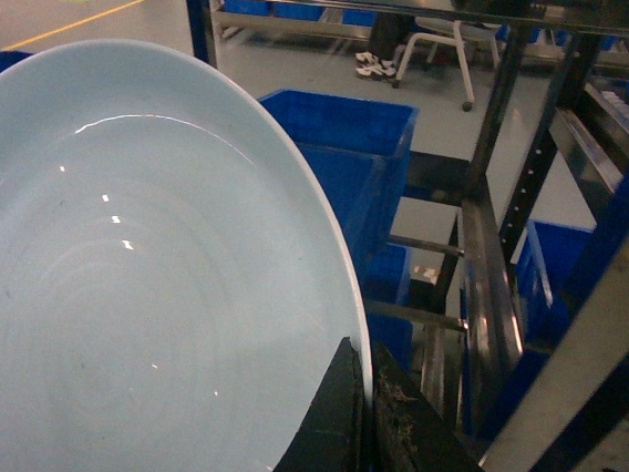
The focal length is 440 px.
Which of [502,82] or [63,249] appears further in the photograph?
[502,82]

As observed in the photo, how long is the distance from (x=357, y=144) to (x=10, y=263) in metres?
0.967

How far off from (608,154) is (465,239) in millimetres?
260

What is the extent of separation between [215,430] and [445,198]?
3.143 feet

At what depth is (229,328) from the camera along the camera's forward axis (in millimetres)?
119

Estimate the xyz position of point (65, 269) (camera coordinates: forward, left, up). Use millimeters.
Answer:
(141, 79, -11)

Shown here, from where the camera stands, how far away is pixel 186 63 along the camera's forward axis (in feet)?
0.363

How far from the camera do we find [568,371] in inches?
10.38

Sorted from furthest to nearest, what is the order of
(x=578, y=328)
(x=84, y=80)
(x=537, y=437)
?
(x=537, y=437) → (x=578, y=328) → (x=84, y=80)

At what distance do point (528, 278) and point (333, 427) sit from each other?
3.656 ft

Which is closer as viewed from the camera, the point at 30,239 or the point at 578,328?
the point at 30,239

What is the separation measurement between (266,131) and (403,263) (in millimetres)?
1087

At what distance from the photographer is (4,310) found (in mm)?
143

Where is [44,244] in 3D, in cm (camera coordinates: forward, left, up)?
(14.4, 8.7, -0.3)

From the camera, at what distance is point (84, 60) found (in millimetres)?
126

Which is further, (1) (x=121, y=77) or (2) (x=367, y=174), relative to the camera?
(2) (x=367, y=174)

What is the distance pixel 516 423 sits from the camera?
1.010ft

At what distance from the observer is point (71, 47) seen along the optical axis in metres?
0.123

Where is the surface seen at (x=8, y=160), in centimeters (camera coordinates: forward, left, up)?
(14.3, 9.8, 2.4)

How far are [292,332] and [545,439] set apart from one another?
0.963 ft

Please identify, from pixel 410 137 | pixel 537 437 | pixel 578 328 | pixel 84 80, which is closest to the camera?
pixel 84 80

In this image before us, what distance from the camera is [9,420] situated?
13.5cm

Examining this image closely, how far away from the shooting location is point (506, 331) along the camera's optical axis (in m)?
0.547
